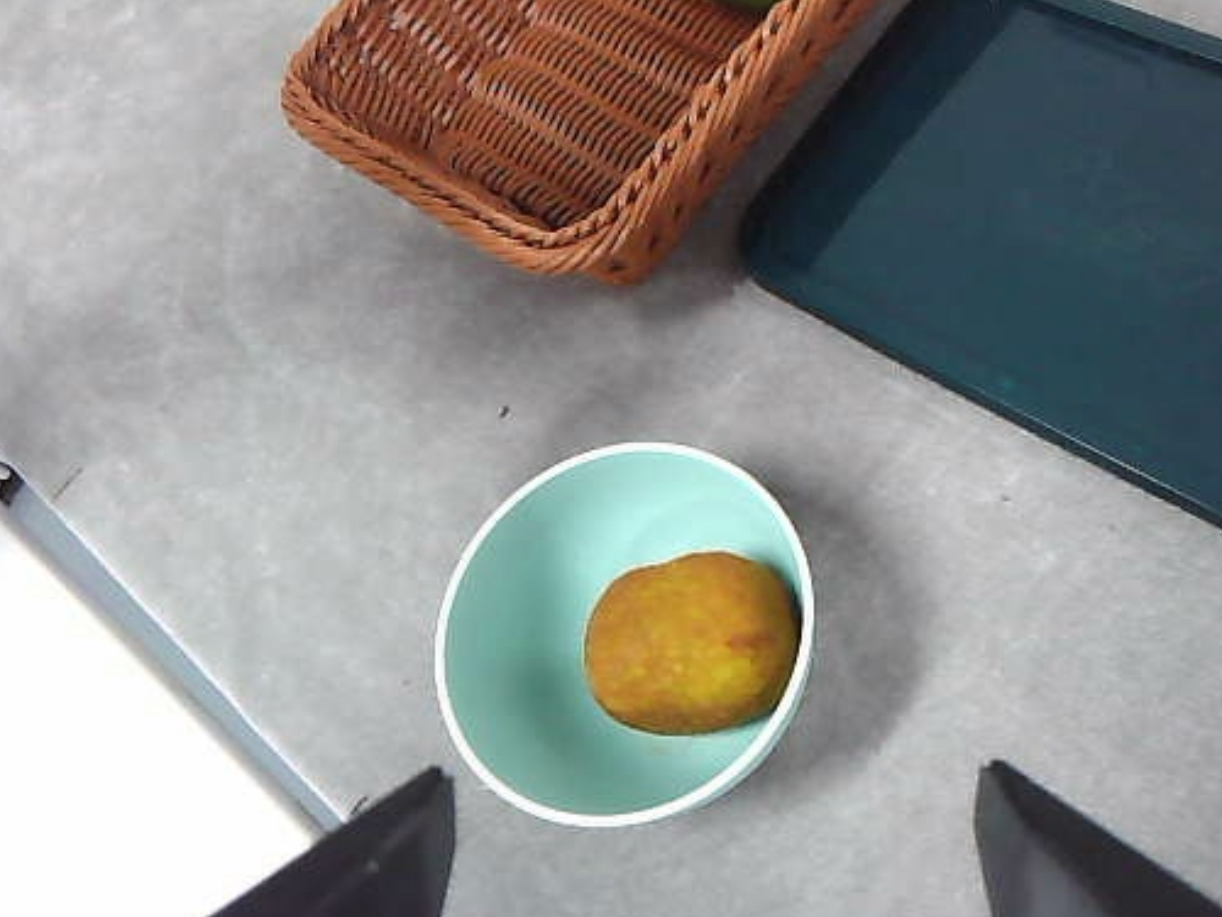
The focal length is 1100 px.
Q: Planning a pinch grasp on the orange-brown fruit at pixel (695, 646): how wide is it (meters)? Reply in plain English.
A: In reality, the orange-brown fruit at pixel (695, 646) is 0.068 meters wide.
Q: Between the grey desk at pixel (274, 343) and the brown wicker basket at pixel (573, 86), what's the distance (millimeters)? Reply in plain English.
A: As the crow flies, the grey desk at pixel (274, 343) to the brown wicker basket at pixel (573, 86) is 172 millimeters.
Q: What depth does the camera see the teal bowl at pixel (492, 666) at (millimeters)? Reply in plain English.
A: The teal bowl at pixel (492, 666) appears at a camera distance of 357 millimeters.
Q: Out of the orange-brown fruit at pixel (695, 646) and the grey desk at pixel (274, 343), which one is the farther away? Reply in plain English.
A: Measured from the camera, the farther of the orange-brown fruit at pixel (695, 646) and the grey desk at pixel (274, 343) is the grey desk.
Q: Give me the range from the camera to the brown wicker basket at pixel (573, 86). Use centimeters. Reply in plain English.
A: The brown wicker basket at pixel (573, 86) lies at roughly 48.1 centimeters from the camera.
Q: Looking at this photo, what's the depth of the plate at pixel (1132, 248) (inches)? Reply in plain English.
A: From the lens, the plate at pixel (1132, 248) is about 15.1 inches away.
